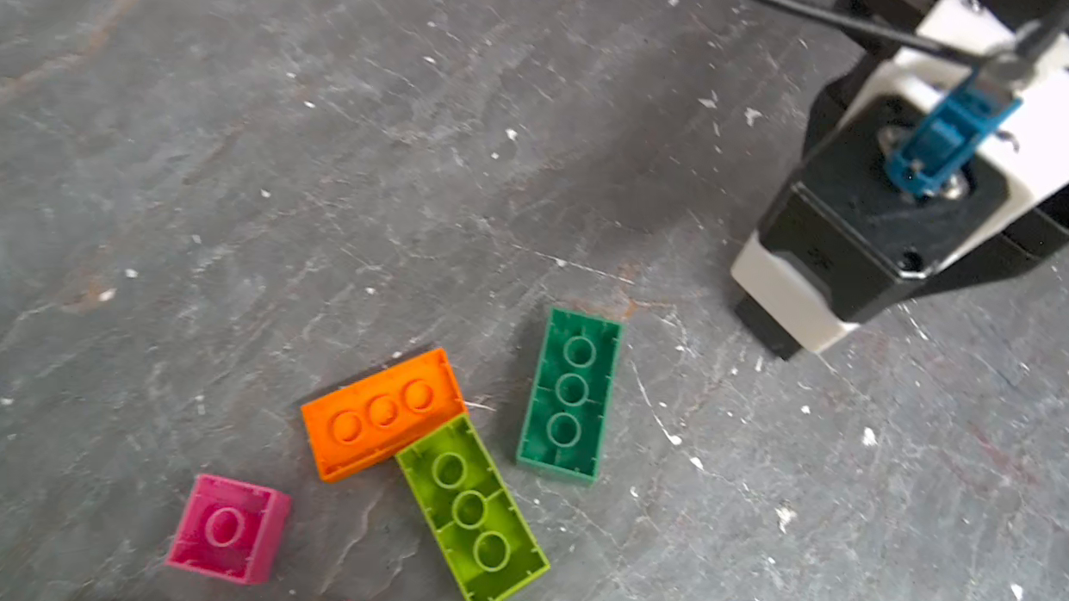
If the wrist camera rolled 180 degrees about its lens axis, on which side of the orange brick at (402, 403) would the pink square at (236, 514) appear, right or left? -> Right
If this image were displayed mirrored, would the pink square show up on the right or left half? -> Right
Sweeping your gaze down the frame from its upper edge, which would you notice first, the orange brick at (402, 403) or the long lime brick at (494, 557)? -> The orange brick
